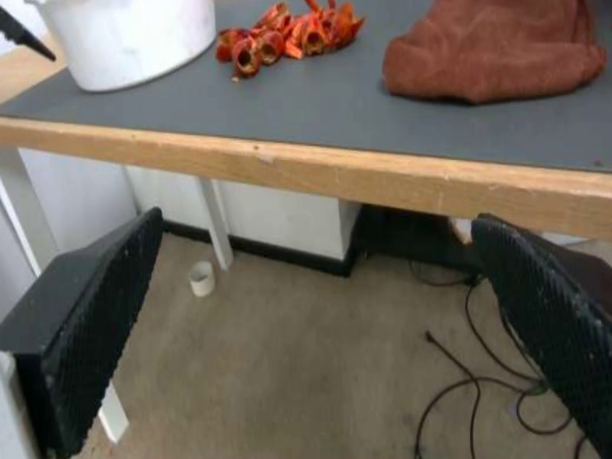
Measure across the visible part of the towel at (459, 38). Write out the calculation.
Actual size ~ 16.6 cm
Endpoints: (387, 47), (592, 24)
Size in pixels = sqrt((592 - 387)**2 + (47 - 24)**2) = 206 px
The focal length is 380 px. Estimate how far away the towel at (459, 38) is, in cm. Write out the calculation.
Distance from the camera = focal length * actual size / size in pixels = 380 * 16.6 / 206 = 30.6 cm
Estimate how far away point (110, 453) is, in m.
1.025
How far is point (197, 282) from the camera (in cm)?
134.2
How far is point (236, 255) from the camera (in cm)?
145.6
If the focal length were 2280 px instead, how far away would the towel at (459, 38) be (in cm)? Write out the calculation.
Distance from the camera = focal length * actual size / size in pixels = 2280 * 16.6 / 206 = 183.7 cm
